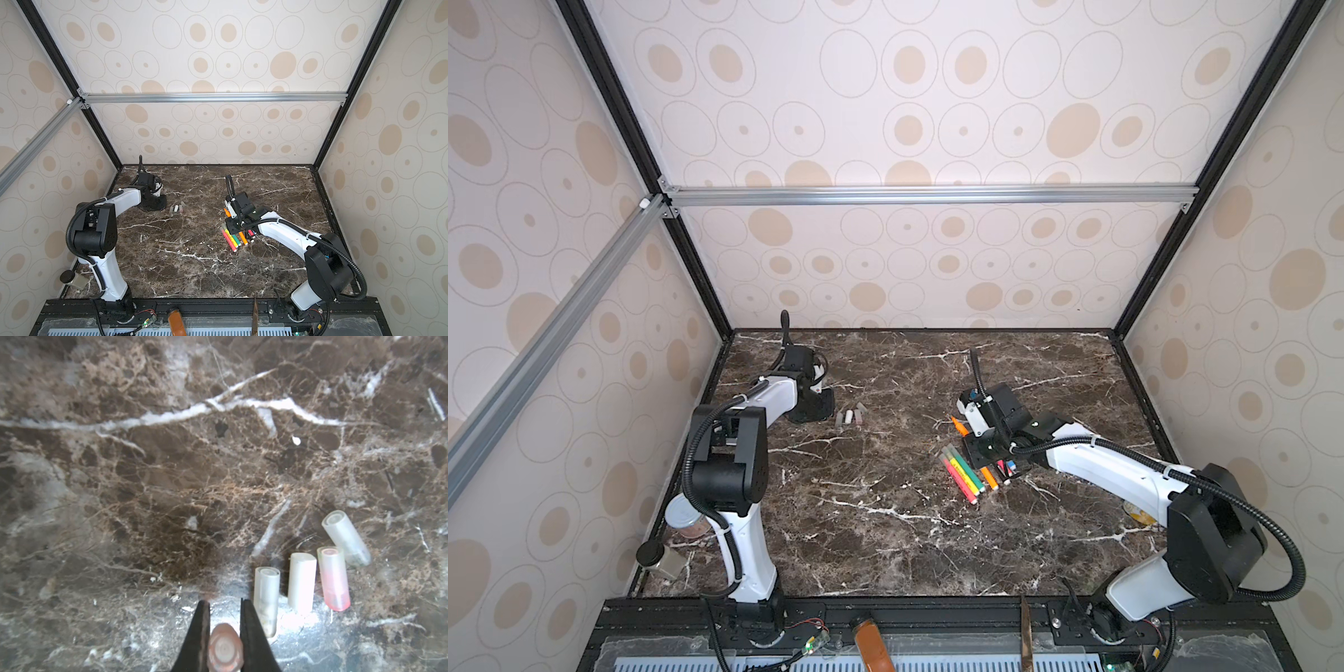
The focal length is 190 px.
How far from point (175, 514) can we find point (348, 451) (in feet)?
0.402

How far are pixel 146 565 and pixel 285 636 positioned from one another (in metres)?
0.104

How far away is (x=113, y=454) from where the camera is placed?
0.338 ft

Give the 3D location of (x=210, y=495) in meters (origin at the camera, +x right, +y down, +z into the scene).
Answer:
(-0.008, -0.005, 0.114)

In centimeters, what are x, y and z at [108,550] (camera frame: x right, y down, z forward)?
(-6.5, 2.5, 10.6)

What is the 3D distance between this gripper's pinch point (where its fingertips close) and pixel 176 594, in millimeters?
35

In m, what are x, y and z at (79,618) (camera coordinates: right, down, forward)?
(-0.081, 0.061, 0.105)

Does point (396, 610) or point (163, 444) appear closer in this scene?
point (163, 444)

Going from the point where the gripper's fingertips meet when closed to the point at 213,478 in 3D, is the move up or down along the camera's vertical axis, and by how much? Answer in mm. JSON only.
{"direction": "up", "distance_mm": 65}

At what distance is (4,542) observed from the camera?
0.316 ft

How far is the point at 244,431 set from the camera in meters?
0.115

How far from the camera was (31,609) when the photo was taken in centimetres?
10.1

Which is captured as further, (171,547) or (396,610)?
(396,610)

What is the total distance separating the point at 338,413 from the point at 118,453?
140 mm

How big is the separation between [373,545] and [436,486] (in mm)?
70

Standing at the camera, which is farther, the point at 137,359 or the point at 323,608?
the point at 323,608

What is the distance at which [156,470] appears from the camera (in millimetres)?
108

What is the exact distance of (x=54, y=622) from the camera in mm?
103

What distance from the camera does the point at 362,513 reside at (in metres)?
0.135

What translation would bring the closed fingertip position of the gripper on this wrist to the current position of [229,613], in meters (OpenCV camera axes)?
(0.003, 0.016, 0.026)

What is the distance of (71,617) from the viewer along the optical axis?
105 mm

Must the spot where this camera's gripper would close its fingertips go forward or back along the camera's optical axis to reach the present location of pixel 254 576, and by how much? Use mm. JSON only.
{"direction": "forward", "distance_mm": 28}

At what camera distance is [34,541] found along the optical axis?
0.099m

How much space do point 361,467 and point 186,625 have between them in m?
0.154

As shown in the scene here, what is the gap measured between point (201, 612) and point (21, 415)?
0.126 m
